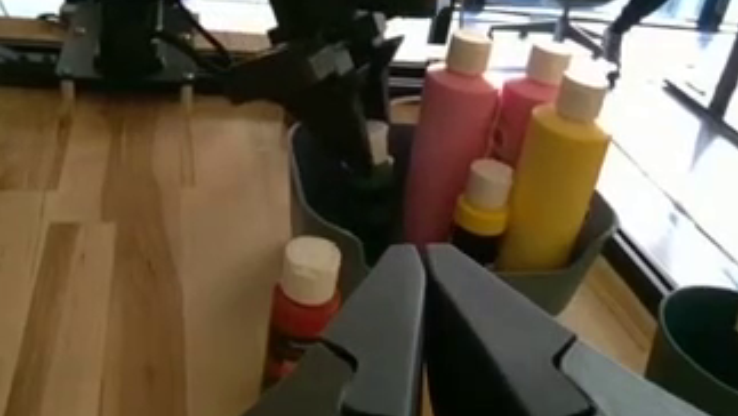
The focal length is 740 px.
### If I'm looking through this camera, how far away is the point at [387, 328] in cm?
7.8 cm

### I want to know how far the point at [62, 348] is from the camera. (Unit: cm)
41.4 cm

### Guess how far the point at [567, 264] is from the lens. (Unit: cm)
48.2 cm

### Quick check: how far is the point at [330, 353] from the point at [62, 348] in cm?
38.5 cm

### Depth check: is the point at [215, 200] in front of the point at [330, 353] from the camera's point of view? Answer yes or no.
no

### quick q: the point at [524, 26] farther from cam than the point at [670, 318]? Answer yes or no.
yes

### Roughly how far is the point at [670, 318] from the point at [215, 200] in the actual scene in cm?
33.8 cm

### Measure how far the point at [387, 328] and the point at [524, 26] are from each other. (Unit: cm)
367.8 cm

